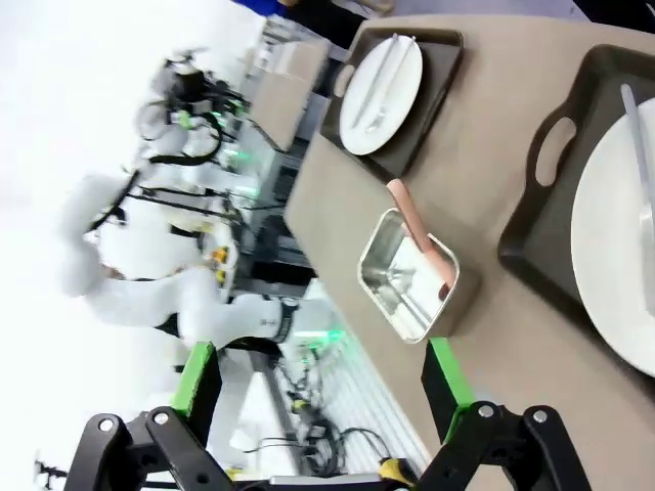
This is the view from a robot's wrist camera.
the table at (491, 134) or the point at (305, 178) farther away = point at (305, 178)
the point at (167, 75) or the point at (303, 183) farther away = point at (303, 183)
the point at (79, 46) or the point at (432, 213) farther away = point at (79, 46)
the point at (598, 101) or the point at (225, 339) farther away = point at (225, 339)
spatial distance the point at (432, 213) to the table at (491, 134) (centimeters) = 14.5
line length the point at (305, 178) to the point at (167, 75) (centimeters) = 45.2
